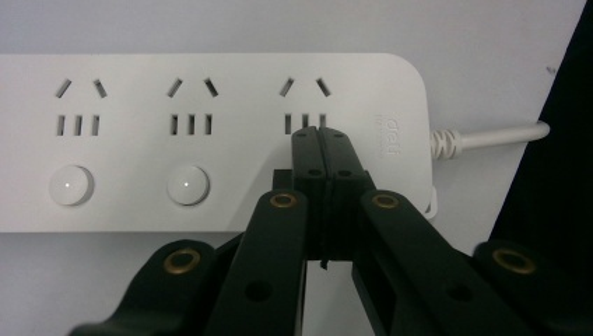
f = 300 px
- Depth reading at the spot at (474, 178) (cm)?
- 14.1 centimeters
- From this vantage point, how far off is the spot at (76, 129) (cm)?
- 11.3 centimeters
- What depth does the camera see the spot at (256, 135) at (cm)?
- 11.2 centimeters
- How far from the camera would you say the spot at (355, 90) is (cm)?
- 11.5 centimeters
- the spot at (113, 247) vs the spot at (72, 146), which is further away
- the spot at (113, 247)
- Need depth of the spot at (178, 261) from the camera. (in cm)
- 6.2 centimeters
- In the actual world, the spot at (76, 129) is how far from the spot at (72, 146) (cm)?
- 0.7 centimeters
